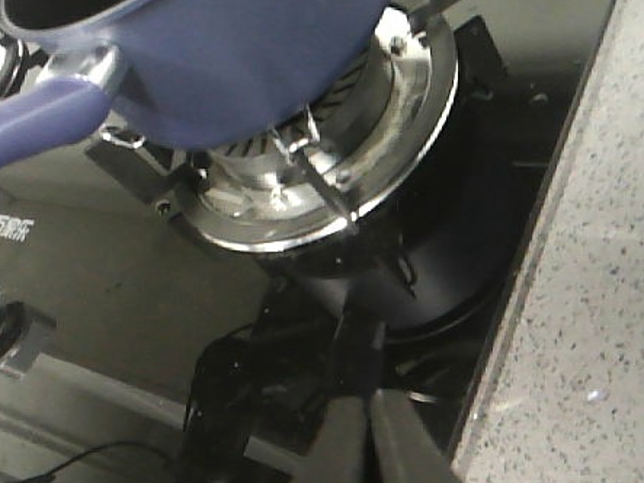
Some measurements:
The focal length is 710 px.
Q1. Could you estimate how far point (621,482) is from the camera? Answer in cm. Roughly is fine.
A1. approx. 23 cm

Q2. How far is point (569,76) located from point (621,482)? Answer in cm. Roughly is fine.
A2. approx. 19 cm

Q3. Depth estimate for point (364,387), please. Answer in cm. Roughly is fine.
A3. approx. 30 cm

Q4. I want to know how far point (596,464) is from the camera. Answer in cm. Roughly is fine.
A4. approx. 24 cm

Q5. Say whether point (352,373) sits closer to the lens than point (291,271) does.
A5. yes

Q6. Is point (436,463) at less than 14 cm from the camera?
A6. yes

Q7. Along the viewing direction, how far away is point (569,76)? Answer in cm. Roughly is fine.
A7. approx. 33 cm

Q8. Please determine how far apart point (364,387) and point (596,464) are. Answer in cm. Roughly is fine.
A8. approx. 10 cm

